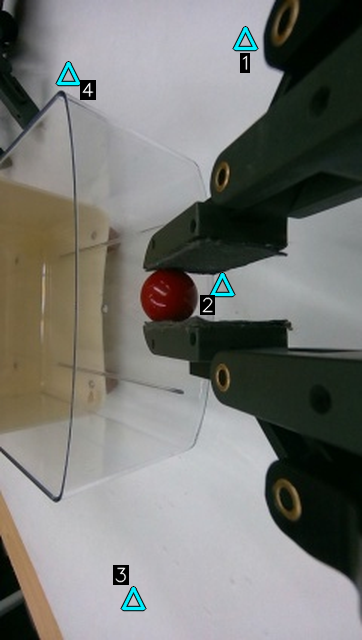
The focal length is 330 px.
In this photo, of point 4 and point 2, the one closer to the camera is point 2.
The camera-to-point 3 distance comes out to 21 cm.
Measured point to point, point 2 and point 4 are 25 cm apart.
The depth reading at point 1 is 16 cm.
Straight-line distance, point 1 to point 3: 32 cm.
